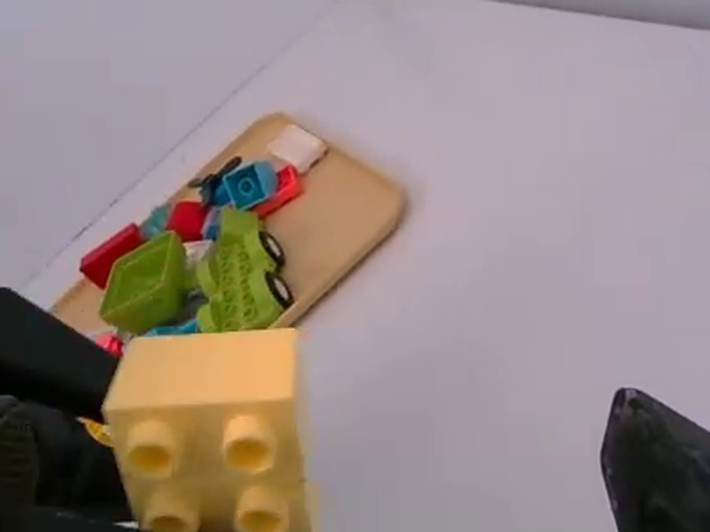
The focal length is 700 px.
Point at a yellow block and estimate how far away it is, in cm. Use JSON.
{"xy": [199, 408], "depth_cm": 11.5}
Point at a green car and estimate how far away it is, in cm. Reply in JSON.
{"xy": [247, 295], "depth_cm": 46.6}
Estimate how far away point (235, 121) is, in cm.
75.4
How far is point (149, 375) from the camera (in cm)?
12.2
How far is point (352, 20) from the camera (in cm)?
77.1
